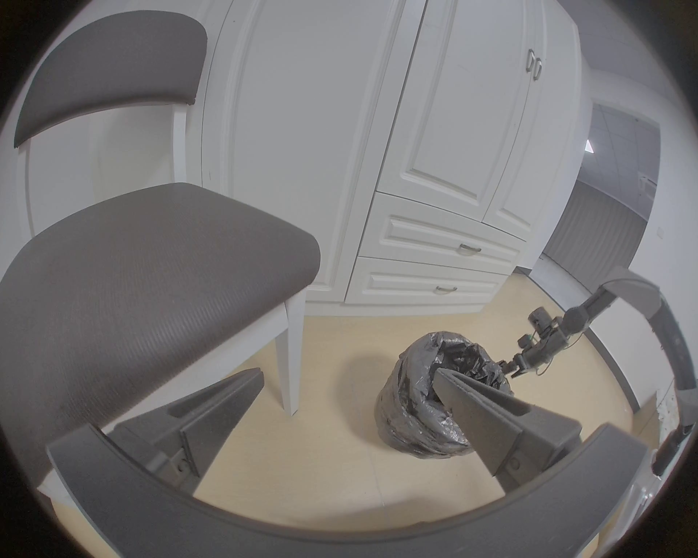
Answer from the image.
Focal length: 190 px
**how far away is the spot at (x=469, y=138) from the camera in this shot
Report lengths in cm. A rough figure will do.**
around 36 cm

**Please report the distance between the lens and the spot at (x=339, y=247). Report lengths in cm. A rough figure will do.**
around 50 cm

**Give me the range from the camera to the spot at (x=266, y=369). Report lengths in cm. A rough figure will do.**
around 46 cm

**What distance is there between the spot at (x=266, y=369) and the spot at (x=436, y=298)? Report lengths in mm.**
around 659 mm

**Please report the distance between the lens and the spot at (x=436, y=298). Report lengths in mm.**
around 721 mm

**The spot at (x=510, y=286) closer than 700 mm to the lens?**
nope

